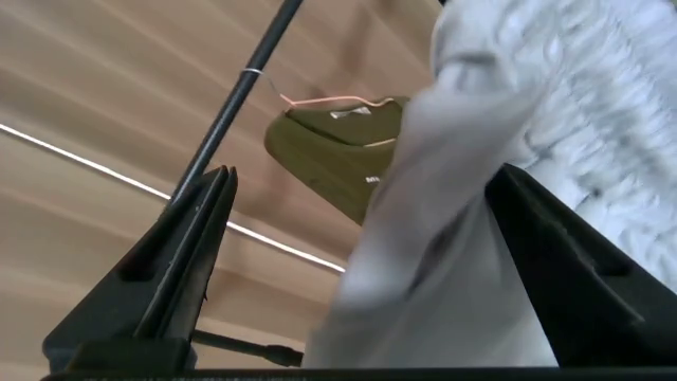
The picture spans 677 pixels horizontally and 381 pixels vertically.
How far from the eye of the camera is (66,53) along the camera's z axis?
50.1cm

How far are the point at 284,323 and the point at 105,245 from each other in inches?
16.87

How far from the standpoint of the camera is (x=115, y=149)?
562 mm

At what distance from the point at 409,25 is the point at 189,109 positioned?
1.739 ft

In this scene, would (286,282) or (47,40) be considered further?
(286,282)

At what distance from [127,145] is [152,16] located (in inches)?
8.35

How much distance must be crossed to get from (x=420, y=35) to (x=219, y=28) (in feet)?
1.554

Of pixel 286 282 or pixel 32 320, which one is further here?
pixel 286 282

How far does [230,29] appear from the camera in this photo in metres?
0.605

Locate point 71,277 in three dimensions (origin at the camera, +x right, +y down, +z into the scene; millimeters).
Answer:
(-445, 153, 572)

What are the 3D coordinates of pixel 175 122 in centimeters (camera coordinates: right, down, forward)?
(-27.8, -11.4, 59.6)

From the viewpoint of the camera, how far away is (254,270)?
737mm

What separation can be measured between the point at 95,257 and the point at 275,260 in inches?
13.08

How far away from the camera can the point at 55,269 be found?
0.558 meters

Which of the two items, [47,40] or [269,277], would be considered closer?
[47,40]

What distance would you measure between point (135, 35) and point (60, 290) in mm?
439

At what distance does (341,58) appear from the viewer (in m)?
0.733

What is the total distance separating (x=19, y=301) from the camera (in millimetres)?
538

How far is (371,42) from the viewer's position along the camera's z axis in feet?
2.493

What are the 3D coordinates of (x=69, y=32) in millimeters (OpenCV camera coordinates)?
(-389, -227, 498)

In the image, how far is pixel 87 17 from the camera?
0.505m
